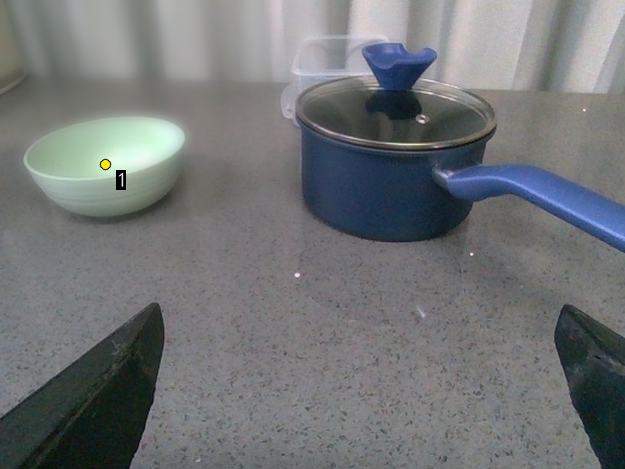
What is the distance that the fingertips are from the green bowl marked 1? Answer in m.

0.434

